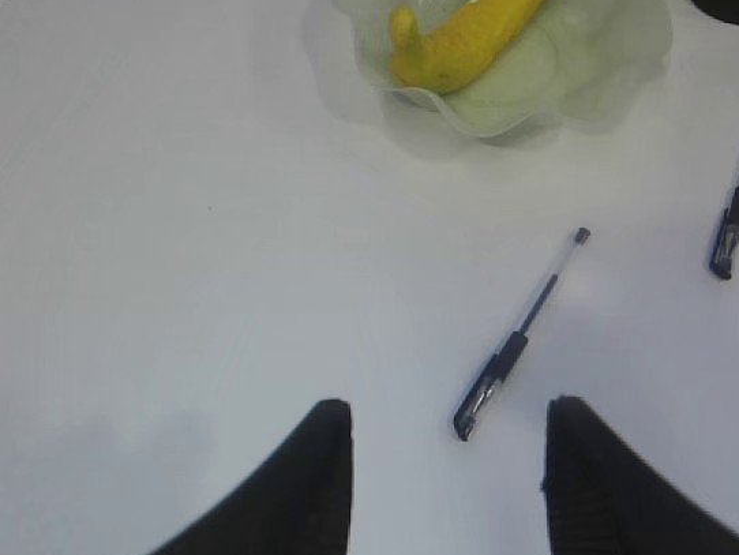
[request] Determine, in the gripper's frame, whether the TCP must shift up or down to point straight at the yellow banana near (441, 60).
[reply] Up
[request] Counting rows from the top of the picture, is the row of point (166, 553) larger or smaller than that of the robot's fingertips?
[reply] Larger
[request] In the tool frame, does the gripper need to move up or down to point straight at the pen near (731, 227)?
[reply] Down
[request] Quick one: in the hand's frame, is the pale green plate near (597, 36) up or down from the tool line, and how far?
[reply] Up 5.5cm
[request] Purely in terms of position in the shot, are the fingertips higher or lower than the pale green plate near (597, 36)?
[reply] Lower
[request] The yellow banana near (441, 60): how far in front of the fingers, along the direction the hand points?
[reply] 33.5cm
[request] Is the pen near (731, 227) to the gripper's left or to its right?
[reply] Right
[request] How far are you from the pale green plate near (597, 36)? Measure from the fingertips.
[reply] 42.0cm
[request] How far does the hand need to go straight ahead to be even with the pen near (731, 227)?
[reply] 29.3cm
